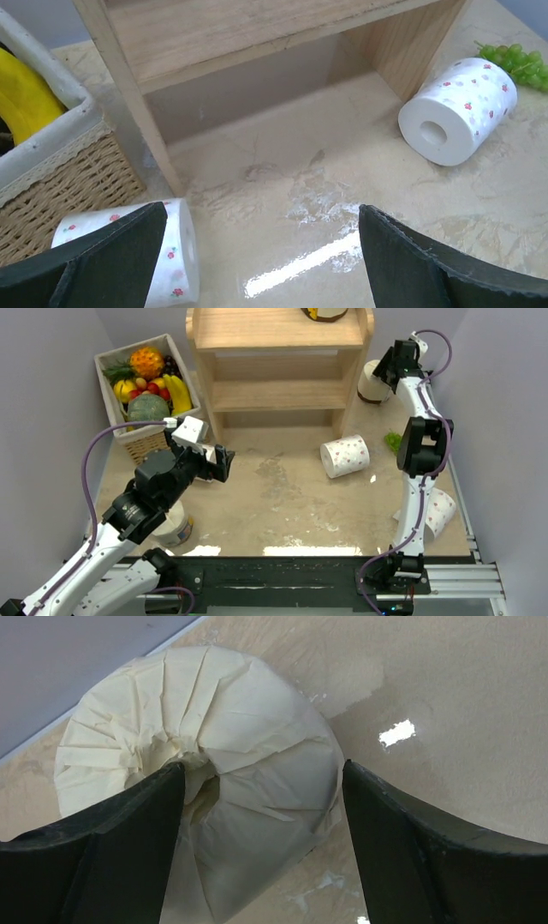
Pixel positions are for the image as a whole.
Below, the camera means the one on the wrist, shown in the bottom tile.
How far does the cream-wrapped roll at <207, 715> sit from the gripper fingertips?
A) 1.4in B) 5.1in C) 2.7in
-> A
